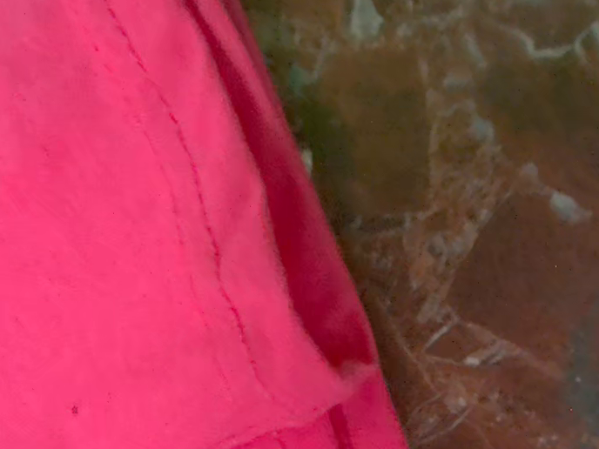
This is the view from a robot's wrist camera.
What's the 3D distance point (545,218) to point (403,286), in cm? 3.1 cm
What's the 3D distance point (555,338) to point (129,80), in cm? 9.3 cm
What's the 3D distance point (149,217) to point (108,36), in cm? 3.1 cm
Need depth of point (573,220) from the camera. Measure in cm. 10.8 cm
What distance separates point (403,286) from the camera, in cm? 11.7 cm
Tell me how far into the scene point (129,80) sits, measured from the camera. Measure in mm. 121 mm
